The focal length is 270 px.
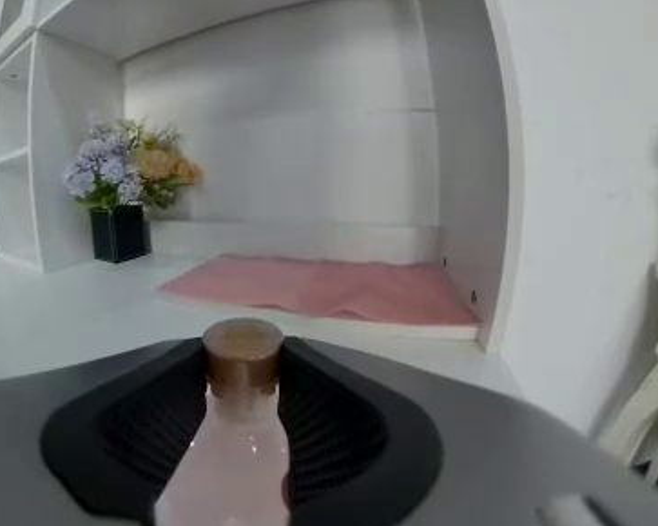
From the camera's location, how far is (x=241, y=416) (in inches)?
4.12

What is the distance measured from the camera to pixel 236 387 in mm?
97

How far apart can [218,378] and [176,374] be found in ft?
0.064

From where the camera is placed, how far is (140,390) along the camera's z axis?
61 millimetres

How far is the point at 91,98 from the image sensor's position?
37.8cm

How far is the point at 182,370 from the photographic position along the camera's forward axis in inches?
3.26

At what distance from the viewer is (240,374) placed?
0.312 ft

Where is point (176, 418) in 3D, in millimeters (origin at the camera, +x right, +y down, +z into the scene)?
(-48, 56, 81)

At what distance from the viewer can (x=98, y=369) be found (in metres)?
0.062

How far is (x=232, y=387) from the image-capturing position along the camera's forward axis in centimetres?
9.7

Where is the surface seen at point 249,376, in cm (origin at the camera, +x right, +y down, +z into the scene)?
(-2.7, 4.2, 9.6)

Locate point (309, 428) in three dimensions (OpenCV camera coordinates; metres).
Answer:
(-0.004, 0.057, 0.091)

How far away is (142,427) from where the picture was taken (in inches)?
2.46
